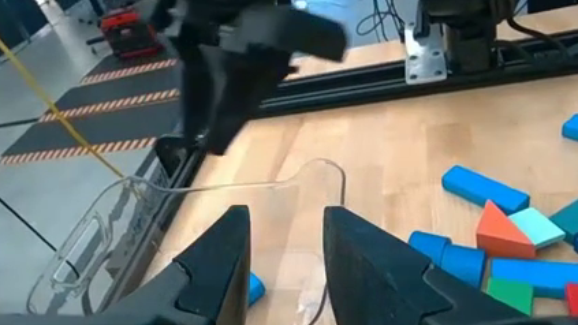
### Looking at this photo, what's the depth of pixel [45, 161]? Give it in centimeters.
It's about 277.8 cm away.

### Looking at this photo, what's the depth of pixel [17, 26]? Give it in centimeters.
It's about 476.7 cm away.

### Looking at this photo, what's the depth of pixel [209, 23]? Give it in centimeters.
It's about 26.6 cm away.

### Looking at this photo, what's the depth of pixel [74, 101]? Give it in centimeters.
It's about 344.1 cm away.

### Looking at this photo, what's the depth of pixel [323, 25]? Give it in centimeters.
It's about 22.4 cm away.

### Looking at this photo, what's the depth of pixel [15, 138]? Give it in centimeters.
It's about 326.7 cm away.

